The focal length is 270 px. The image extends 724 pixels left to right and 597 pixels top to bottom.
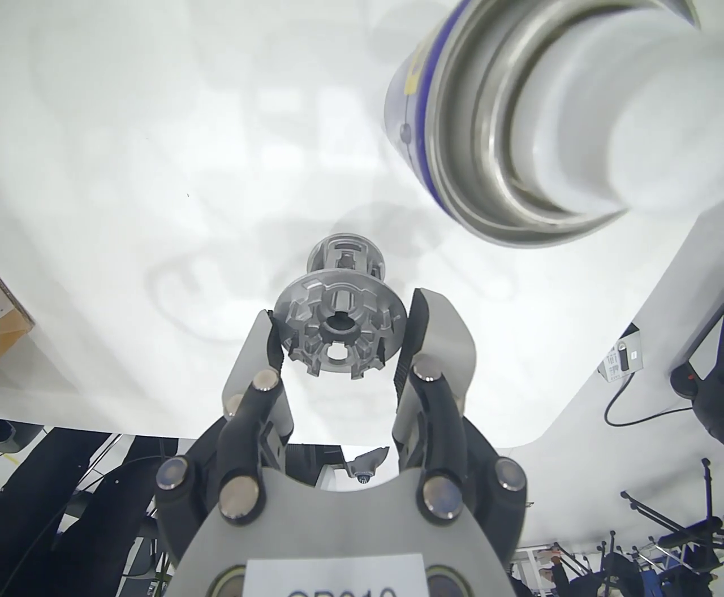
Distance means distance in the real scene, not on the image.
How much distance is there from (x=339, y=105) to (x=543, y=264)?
141 mm

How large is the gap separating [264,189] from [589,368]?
10.42 inches

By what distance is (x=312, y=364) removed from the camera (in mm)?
113

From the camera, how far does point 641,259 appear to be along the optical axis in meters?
0.149

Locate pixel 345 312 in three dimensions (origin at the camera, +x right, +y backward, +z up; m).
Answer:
(-0.003, -0.106, -0.006)

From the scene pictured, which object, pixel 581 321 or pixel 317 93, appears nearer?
pixel 317 93

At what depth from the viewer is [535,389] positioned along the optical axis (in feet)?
0.716

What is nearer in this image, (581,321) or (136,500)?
(581,321)

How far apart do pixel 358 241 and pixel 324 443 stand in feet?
0.741

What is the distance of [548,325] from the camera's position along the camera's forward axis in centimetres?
18.1

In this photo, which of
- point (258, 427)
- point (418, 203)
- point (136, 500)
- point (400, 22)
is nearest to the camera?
point (258, 427)

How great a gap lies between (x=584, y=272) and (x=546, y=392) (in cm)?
11.7

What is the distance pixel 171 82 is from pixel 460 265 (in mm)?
167

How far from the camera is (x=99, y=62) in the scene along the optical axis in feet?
0.343

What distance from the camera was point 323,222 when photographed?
0.147m

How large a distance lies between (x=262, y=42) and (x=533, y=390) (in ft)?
0.937

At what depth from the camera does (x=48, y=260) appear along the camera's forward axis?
0.546 ft

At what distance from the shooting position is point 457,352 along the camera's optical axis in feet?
0.298

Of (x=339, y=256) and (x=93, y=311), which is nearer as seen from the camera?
(x=339, y=256)

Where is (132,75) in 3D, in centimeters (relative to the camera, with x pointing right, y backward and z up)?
(-9.5, -10.8, 9.8)

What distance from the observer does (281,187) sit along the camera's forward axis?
137mm

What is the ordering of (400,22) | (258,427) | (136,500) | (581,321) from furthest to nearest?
(136,500) → (581,321) → (400,22) → (258,427)

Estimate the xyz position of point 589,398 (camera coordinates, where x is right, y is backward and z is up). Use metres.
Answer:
(1.008, -1.089, -0.422)
